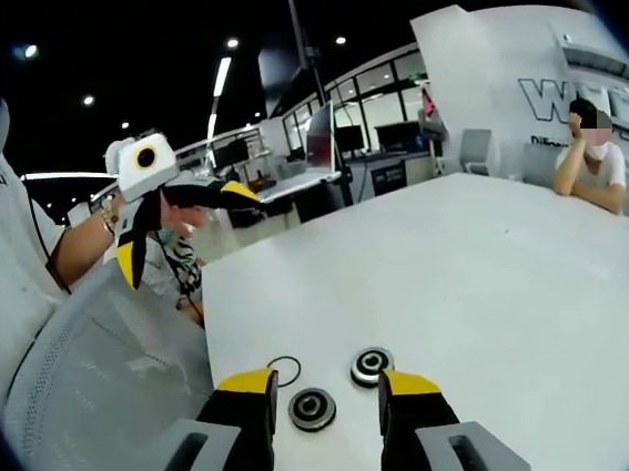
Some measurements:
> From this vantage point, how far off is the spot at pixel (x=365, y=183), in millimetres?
2076 millimetres
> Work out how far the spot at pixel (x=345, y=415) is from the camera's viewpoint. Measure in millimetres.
161 millimetres
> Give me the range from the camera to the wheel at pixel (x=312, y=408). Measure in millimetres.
159 millimetres
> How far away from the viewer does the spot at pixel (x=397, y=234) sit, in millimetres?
471 millimetres
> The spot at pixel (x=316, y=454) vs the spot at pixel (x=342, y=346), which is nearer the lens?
the spot at pixel (x=316, y=454)
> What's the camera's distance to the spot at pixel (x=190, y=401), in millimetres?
201 millimetres
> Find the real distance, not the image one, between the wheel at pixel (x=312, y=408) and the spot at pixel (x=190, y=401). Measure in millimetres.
164 millimetres
